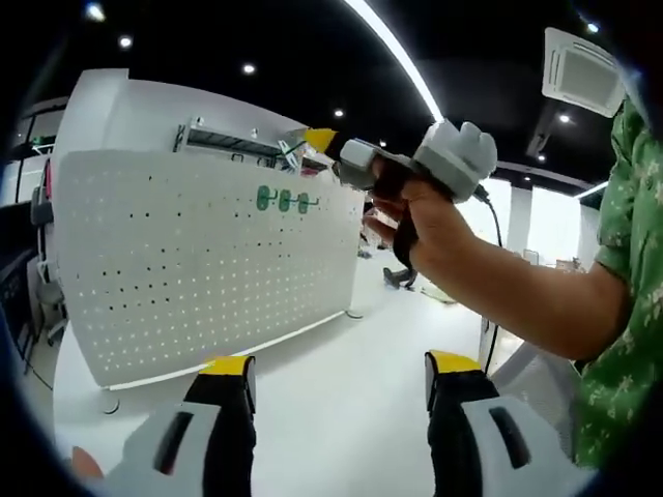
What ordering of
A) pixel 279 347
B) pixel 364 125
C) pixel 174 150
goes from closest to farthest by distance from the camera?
pixel 279 347, pixel 174 150, pixel 364 125

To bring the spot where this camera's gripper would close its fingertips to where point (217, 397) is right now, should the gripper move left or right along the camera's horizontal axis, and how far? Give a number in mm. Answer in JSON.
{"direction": "left", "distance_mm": 44}

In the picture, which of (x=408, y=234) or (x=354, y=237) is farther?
(x=354, y=237)

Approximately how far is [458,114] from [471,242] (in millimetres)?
3766

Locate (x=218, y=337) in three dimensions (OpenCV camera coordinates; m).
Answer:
(-0.222, 0.155, 0.344)

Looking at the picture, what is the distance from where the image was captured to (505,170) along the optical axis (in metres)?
4.085

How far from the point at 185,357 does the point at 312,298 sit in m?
0.336

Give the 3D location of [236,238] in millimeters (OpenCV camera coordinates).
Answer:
(-172, -26, 349)

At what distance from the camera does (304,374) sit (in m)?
0.375

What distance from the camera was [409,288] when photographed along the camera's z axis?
100.3 centimetres

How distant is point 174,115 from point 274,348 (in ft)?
9.245

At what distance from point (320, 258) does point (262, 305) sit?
187 millimetres

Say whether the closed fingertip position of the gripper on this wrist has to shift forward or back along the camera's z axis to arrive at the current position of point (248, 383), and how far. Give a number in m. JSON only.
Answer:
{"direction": "back", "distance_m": 0.042}

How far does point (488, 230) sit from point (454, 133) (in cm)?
583.6

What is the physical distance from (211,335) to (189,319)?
59 millimetres

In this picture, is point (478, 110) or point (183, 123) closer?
point (183, 123)

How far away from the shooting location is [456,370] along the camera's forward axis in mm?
79

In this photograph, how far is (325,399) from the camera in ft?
1.033

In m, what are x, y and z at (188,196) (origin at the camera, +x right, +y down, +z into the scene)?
(-0.222, -0.086, 0.264)

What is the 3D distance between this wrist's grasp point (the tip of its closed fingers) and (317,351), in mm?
377

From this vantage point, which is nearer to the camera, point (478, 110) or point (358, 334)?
point (358, 334)

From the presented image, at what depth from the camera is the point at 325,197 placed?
1.660ft

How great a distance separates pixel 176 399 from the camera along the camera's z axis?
22.3 cm

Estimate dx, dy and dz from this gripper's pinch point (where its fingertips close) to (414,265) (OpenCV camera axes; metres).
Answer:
(0.074, -0.040, 0.068)

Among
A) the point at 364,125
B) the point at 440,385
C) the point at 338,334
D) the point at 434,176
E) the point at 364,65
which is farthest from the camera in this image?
the point at 364,125

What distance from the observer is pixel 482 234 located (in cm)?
468.1

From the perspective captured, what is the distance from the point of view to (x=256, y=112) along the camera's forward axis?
253.9cm
